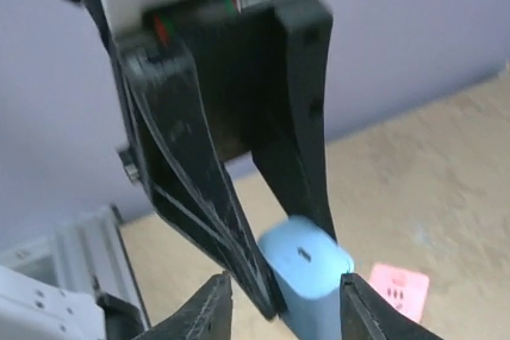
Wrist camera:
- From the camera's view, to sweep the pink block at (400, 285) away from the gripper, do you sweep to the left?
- no
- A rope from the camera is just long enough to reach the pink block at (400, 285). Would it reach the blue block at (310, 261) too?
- yes
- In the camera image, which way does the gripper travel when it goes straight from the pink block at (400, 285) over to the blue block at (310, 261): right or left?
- left
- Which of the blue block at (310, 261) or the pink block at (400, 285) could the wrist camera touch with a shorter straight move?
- the blue block
